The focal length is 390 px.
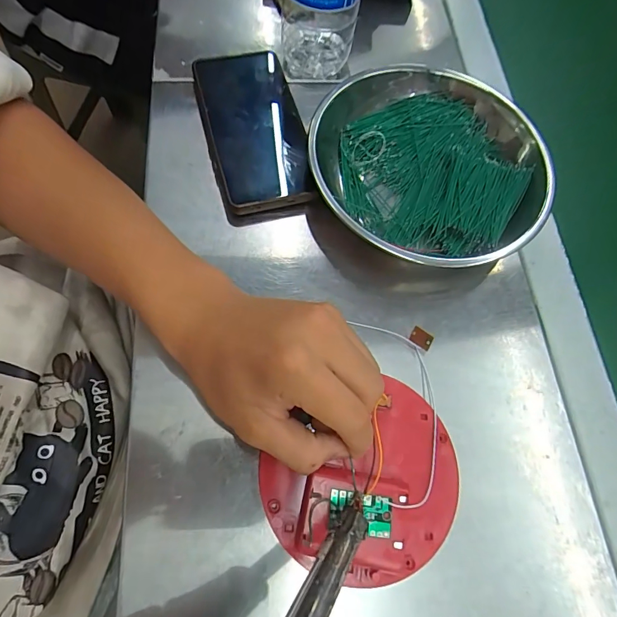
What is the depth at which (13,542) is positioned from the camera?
0.913 feet

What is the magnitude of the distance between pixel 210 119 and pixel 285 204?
10.6cm

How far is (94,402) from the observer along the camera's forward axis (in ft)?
1.025

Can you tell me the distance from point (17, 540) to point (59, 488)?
1.70 inches

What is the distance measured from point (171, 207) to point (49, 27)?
560 mm

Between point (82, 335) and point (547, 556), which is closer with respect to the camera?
point (547, 556)

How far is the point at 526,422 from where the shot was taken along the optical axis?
0.889 ft

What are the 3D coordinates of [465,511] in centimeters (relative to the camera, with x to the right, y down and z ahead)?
(9.8, 12.7, 24.5)

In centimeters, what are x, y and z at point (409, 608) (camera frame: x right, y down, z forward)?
(5.8, 17.3, 22.6)

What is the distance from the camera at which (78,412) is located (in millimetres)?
313

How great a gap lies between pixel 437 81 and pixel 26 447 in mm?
439

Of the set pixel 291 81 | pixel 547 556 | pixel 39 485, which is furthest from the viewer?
pixel 291 81

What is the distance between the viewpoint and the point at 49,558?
283 millimetres

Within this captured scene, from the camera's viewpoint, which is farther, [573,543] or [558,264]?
[558,264]

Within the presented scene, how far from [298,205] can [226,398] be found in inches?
6.77

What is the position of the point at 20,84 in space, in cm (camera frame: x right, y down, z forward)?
(-19.3, -15.0, 26.2)

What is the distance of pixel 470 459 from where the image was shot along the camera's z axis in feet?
0.845

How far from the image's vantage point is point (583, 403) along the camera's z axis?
0.280m

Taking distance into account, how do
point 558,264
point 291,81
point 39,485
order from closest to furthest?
point 39,485 < point 558,264 < point 291,81

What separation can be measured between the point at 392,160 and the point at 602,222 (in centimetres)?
97.3

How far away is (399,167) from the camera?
0.326 m

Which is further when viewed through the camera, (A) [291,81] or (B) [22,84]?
(A) [291,81]

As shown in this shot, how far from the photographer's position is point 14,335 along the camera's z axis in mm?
277
